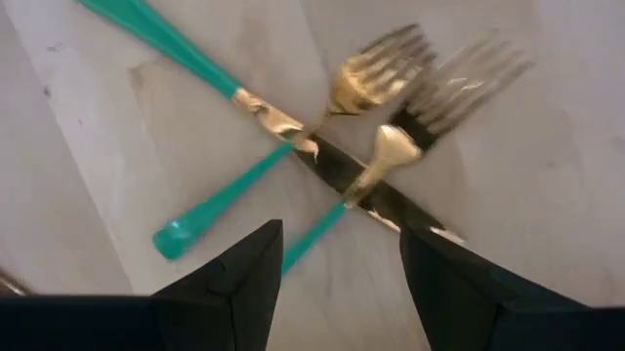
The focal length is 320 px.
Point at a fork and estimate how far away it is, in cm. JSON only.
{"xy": [452, 91], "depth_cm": 14.4}
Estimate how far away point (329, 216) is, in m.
0.16
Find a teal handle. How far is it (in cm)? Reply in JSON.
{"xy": [179, 235], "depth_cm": 16.4}
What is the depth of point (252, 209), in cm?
16.2
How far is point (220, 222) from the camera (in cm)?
16.5
